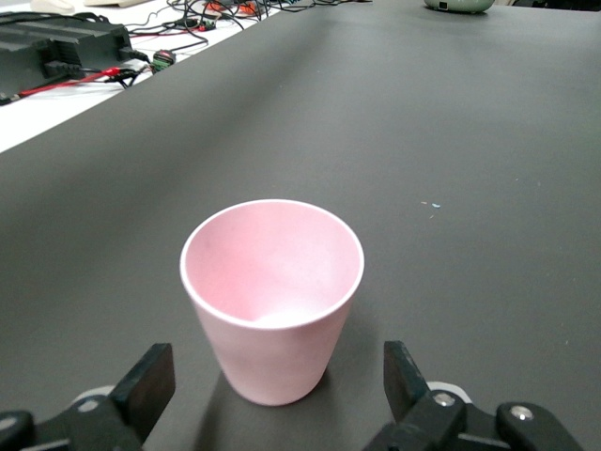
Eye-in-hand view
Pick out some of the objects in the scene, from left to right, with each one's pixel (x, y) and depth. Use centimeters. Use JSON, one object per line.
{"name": "green terminal connector", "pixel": [162, 59], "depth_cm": 63.6}
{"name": "pink cup", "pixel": [270, 285], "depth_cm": 20.1}

